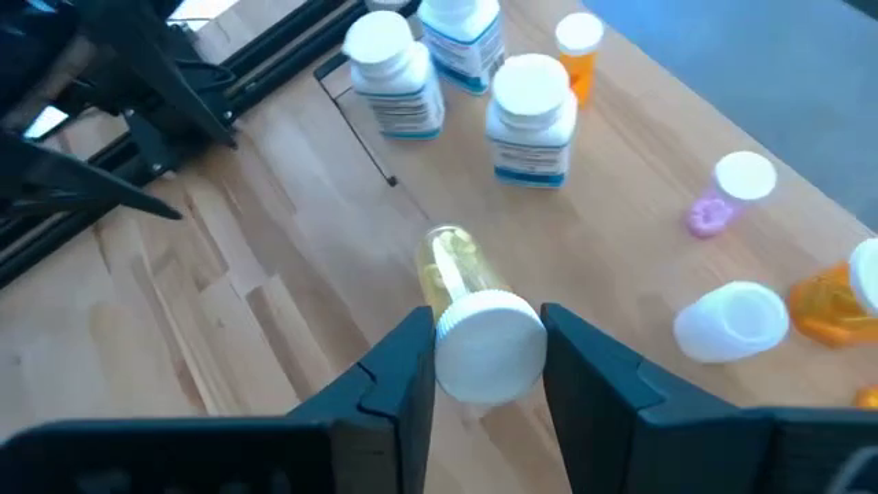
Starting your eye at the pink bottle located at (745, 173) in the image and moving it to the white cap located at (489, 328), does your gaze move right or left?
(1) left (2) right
1

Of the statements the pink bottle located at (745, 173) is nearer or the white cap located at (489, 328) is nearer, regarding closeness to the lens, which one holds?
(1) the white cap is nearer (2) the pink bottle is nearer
1

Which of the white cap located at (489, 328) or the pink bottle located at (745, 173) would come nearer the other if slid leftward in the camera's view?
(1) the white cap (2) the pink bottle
2

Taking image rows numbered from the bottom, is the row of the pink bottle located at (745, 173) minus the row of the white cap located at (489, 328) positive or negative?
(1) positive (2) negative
1

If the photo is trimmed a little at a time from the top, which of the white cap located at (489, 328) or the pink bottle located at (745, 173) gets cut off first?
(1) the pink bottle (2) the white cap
1

